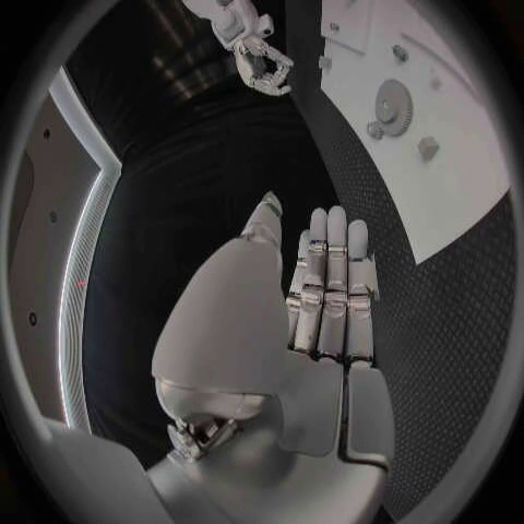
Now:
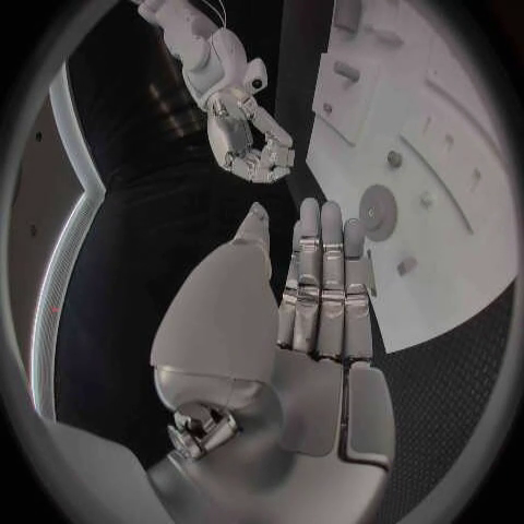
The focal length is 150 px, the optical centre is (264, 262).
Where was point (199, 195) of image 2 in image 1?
[214, 150]
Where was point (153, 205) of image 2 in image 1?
[168, 168]
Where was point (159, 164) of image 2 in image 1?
[171, 130]
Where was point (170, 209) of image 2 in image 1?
[186, 167]
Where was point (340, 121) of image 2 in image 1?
[346, 35]
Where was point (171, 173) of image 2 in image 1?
[184, 135]
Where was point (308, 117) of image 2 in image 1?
[317, 45]
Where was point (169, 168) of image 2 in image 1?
[181, 132]
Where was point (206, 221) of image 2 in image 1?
[223, 171]
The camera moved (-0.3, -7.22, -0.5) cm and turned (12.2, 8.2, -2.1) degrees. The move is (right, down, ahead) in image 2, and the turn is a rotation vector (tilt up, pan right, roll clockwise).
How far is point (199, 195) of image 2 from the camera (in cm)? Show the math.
Same point in image 1: (214, 150)
Lens distortion: too large to triangulate
Depth by eye ≈ 109.3 cm
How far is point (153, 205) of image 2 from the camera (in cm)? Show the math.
Same point in image 1: (168, 168)
Lens distortion: too large to triangulate
Depth by eye ≈ 105.1 cm
